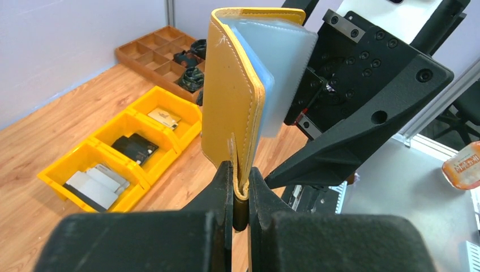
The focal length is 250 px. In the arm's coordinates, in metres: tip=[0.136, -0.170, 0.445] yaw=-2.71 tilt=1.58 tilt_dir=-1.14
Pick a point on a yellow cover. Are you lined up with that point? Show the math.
Yellow cover: pixel (234, 90)
Where the gripper would land if lowered straight down: (243, 169)
Offset right in the image ≈ -0.013 m
Offset up in the image ≈ 0.006 m
Image right, in the arm's axes = (cos(yaw), sin(yaw)) = (cos(-2.71), sin(-2.71)) = (-0.908, -0.418)
Image up, in the arm's axes = (-sin(yaw), cos(yaw)) = (0.418, -0.908)
Move = offset right · image right + offset up · image up = -0.013 · (-0.908, -0.418) + 0.006 · (0.418, -0.908) = (0.014, 0.000) m
New position = tip + move = (0.136, -0.170) + (0.014, 0.000) = (0.150, -0.170) m
Length of the move = √(0.014² + 0.000²) = 0.014 m
Lined up (within 0.02 m)? 0.014 < 0.02, so yes
